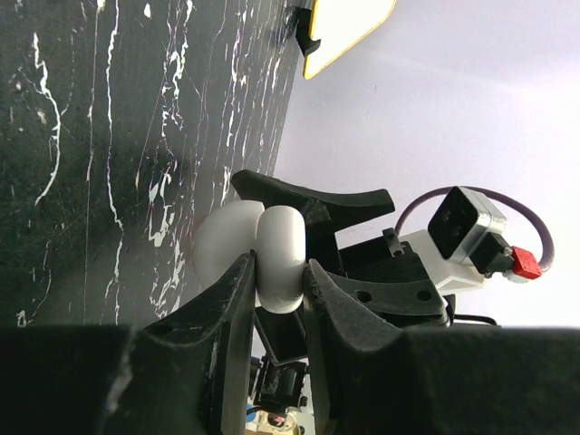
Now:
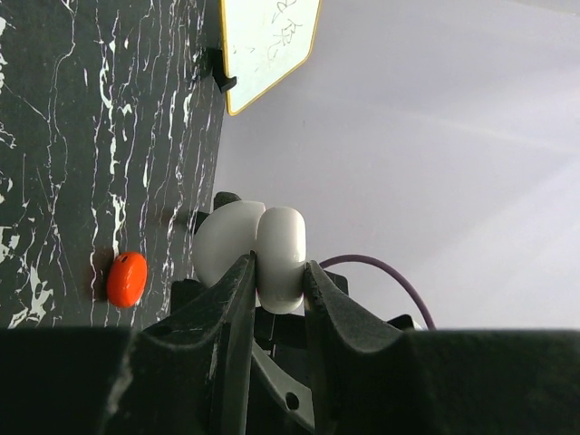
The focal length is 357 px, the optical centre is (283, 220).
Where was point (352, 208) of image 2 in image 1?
[416, 181]
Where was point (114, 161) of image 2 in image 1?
[230, 134]
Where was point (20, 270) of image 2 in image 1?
[171, 244]
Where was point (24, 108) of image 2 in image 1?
[191, 89]
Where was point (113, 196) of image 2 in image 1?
[225, 168]
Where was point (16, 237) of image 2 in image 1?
[173, 214]
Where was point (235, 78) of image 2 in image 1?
[319, 41]
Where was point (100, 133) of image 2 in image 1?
[226, 107]
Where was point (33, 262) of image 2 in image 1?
[178, 236]
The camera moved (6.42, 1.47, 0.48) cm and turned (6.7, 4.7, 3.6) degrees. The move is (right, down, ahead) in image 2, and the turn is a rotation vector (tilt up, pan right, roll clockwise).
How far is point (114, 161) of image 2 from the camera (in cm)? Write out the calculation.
In image 1: (230, 134)
Lens distortion: small
Without the rotation = (230, 134) rotated by (-6.7, -4.7, -3.6) degrees = (197, 180)
Disparity in x = 197 - 114 = 83 px
Pixels from centre = 197 - 283 = -86 px
Depth = (focal length * move right - pixels from centre * move ahead) / disparity = (357 * 6.42 - (-86) * 0.48) / 83 = (2291.94 - (-41.28)) / 83 = 2333.22 / 83 = 28.1 cm
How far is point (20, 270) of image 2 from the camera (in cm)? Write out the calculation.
In image 1: (171, 244)
Lens distortion: small
Without the rotation = (171, 244) rotated by (-6.7, -4.7, -3.6) degrees = (139, 296)
Disparity in x = 139 - 20 = 119 px
Pixels from centre = 139 - 283 = -144 px
Depth = (focal length * move right - pixels from centre * move ahead) / disparity = (357 * 6.42 - (-144) * 0.48) / 119 = (2291.94 - (-69.12)) / 119 = 2361.06 / 119 = 19.8 cm
